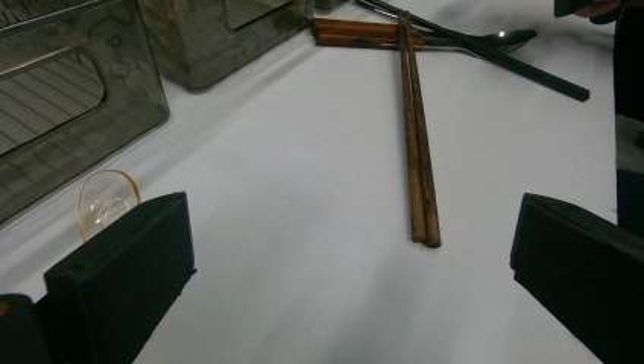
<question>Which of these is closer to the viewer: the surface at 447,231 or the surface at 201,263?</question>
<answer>The surface at 201,263.</answer>
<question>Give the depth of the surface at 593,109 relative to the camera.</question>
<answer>267 millimetres.</answer>
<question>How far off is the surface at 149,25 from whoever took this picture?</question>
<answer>203 millimetres.</answer>
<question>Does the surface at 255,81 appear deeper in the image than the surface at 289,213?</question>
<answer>Yes.</answer>
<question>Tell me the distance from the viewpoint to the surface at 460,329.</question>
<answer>145 millimetres.</answer>
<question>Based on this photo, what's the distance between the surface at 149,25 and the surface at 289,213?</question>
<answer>148 millimetres.</answer>
